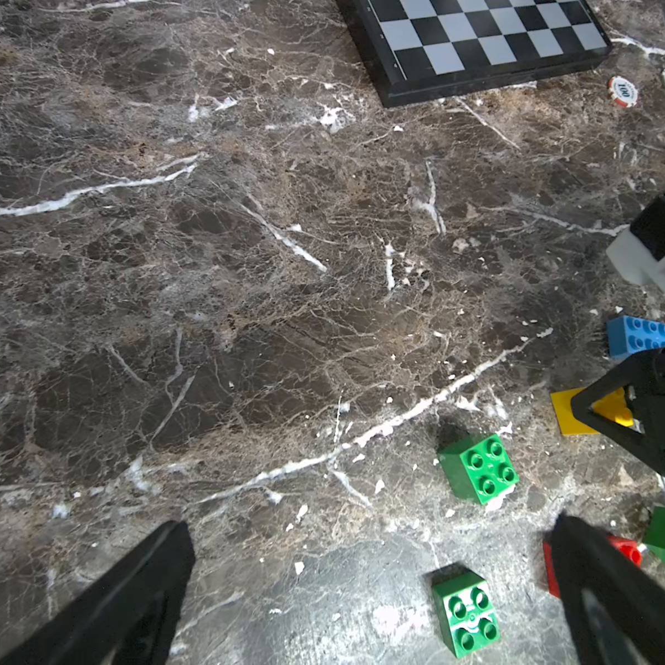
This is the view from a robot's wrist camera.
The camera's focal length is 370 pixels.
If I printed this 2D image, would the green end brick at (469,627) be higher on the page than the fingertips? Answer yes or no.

No.

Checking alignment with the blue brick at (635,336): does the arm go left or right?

Aligning the TCP with the blue brick at (635,336) requires a shift to the right.

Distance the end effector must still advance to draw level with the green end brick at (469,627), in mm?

Depth-wise, along the approach, the green end brick at (469,627) lies in front of the fingers by 64mm.

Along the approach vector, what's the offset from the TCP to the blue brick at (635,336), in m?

The fingertips would draw level with the blue brick at (635,336) after a forward move of 0.219m.

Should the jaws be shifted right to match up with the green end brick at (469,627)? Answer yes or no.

yes

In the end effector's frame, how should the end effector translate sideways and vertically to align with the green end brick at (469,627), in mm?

The alignment correction needed for the green end brick at (469,627) in the gripper's own frame is 65mm right and 174mm down.

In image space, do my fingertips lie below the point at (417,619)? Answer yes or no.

No.

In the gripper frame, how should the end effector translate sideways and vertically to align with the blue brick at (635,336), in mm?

To line the gripper up with the blue brick at (635,336) in its own frame, it should move 234mm right and 66mm down.

